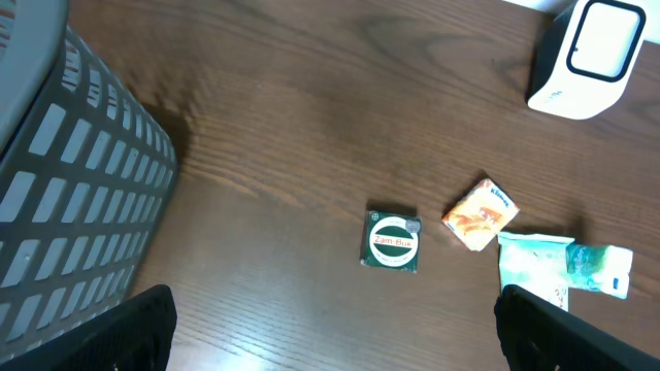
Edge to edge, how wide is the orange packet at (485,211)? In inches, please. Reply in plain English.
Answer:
The estimated width of the orange packet at (485,211) is 3.0in.
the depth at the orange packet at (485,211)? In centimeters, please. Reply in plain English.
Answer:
The distance between the lens and the orange packet at (485,211) is 38.9cm.
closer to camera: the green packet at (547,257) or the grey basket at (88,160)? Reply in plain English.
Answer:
When the green packet at (547,257) and the grey basket at (88,160) are compared by distance to the camera, the closer is the grey basket.
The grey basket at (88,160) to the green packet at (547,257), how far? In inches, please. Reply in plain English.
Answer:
The direct distance between the grey basket at (88,160) and the green packet at (547,257) works out to 17.8in.
